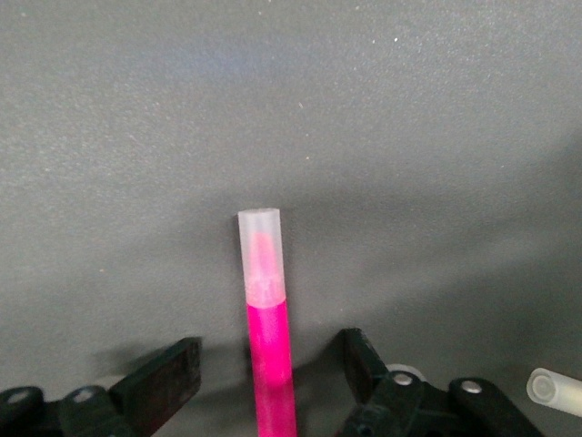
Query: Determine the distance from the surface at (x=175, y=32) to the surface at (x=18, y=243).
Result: 9.7 cm
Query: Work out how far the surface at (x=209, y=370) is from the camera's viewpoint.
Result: 14.5 cm
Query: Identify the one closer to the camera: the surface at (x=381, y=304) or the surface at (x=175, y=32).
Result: The surface at (x=175, y=32)
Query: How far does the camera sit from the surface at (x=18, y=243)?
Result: 13.0 cm
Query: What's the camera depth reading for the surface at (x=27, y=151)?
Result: 12.6 cm
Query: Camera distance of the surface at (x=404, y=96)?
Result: 14.0 cm
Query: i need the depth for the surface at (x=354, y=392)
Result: 13.4 cm
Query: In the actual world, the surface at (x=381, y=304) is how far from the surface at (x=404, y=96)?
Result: 8.6 cm
